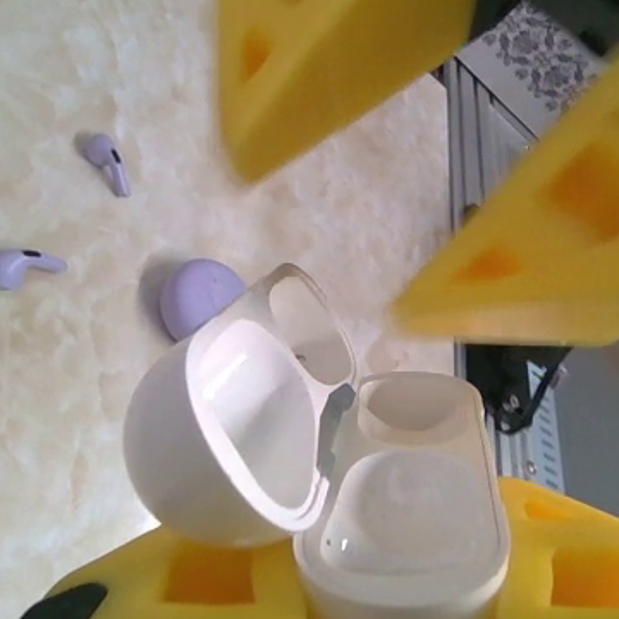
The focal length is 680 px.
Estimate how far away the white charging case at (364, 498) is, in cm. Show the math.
True size ≈ 3.8 cm
Opposite edges: (190, 339), (491, 614)
Size in pixels = √((491 - 190)² + (614 - 339)²) = 408 px
Depth = focal length × true size / size in pixels = 680 × 3.8 / 408 = 6.3 cm
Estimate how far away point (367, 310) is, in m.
0.447
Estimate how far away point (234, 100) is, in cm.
9.0
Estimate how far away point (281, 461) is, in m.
0.068
